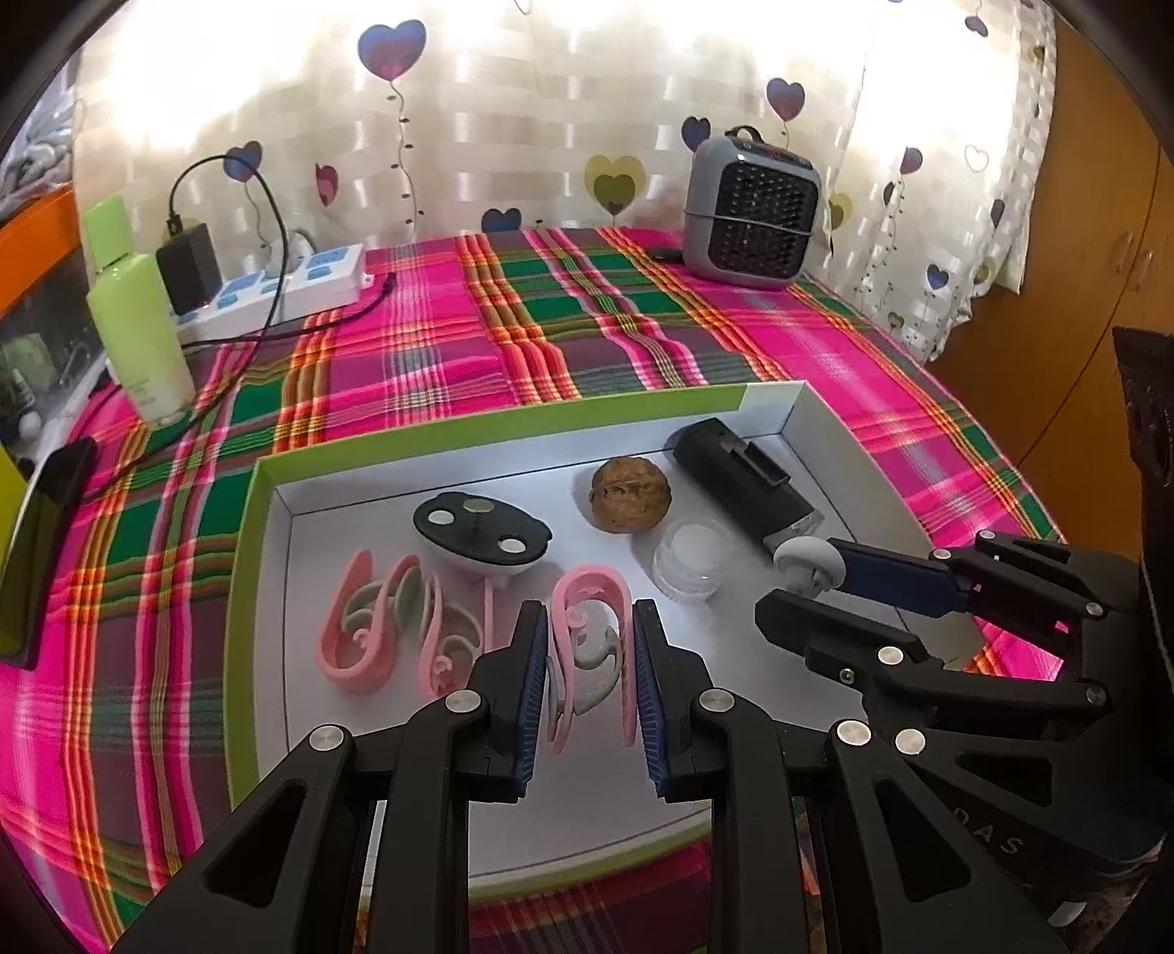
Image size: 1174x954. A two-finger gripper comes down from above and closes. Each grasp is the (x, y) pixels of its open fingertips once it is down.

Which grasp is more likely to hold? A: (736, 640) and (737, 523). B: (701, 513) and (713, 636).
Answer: B

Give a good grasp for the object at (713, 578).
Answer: [[628, 564], [737, 558]]

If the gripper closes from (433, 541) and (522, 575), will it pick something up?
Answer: No

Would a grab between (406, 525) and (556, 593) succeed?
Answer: Yes

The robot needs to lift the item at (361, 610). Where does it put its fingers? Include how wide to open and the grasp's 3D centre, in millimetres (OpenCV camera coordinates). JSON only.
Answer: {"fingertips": [[356, 540], [521, 655]], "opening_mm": 75, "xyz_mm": [-52, 31, 141]}

